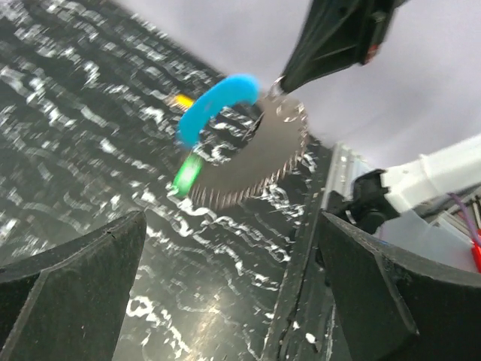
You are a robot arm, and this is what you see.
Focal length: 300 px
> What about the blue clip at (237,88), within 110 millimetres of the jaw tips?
no
